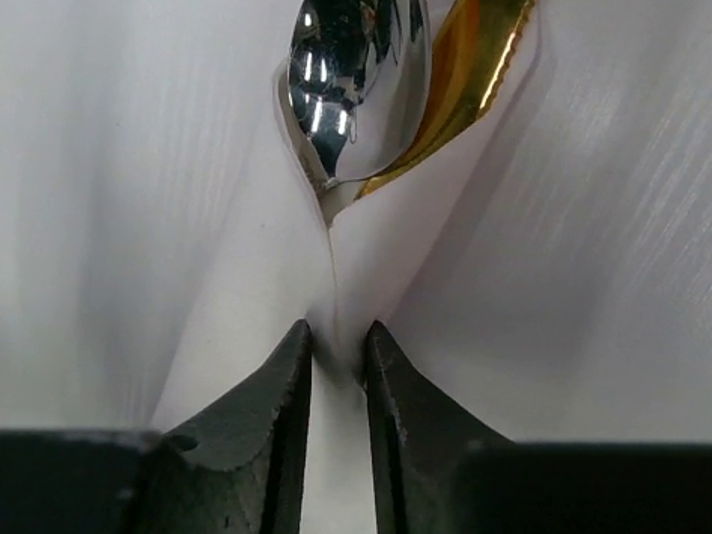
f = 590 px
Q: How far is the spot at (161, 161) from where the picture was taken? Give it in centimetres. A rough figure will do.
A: Close to 17 cm.
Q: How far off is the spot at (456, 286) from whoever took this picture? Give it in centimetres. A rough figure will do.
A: It's about 14 cm away.
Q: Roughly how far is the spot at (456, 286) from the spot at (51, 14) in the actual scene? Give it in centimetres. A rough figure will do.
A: Somewhere around 14 cm.
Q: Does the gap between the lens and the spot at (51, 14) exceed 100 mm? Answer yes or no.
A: yes
